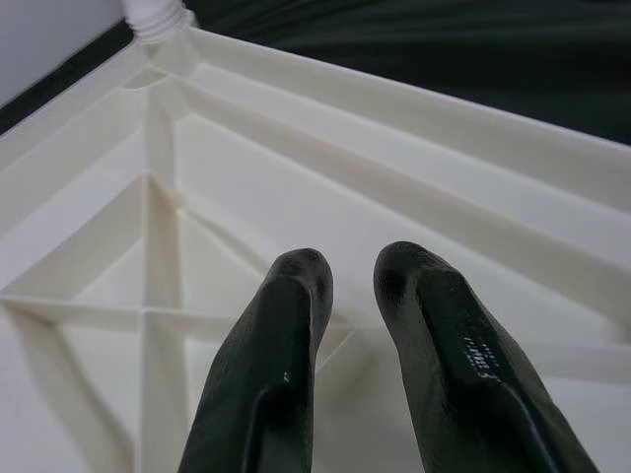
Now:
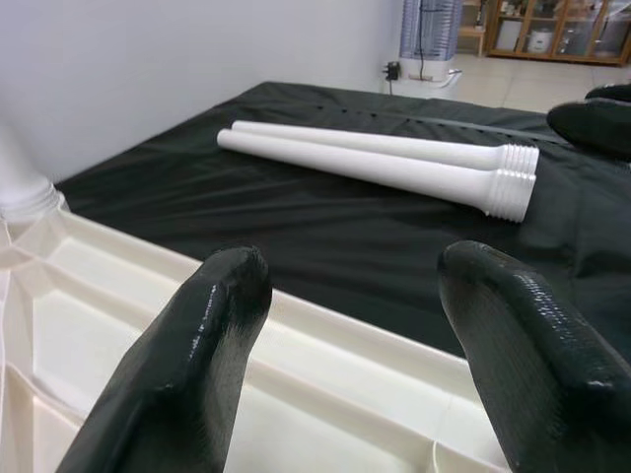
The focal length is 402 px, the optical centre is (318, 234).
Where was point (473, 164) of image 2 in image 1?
out of view
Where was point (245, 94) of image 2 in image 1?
out of view
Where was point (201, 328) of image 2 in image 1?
on the gripper
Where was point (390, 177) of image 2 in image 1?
out of view
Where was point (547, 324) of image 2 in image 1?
on the gripper
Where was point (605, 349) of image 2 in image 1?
on the gripper
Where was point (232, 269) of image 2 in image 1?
on the gripper
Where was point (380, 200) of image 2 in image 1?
out of view
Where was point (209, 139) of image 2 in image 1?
out of view
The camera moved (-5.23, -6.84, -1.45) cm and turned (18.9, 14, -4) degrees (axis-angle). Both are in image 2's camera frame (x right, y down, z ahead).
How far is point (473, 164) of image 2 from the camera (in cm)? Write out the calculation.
Match in image 1: out of view, so can't triangulate
Estimated depth ≈ 41.9 cm
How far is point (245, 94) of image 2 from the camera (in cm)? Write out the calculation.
Match in image 1: out of view, so can't triangulate
Estimated depth ≈ 78.0 cm
